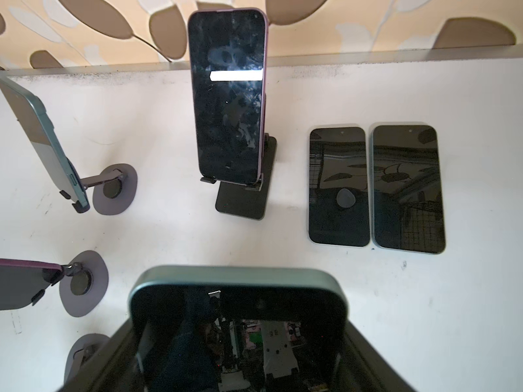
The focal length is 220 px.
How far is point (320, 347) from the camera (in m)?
0.071
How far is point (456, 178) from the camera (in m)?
0.262
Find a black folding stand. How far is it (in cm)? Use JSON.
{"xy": [242, 199], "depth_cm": 30.7}
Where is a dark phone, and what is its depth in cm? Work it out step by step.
Location: (408, 186)
Edge pixels: (407, 125), (409, 250)
Size in pixels = sqrt((409 - 407)^2 + (250 - 125)^2) = 125 px
Actual size ≈ 14.5 cm
Distance from the camera = focal length * actual size / size in pixels = 220 * 14.5 / 125 = 25.5 cm
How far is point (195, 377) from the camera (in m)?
0.077
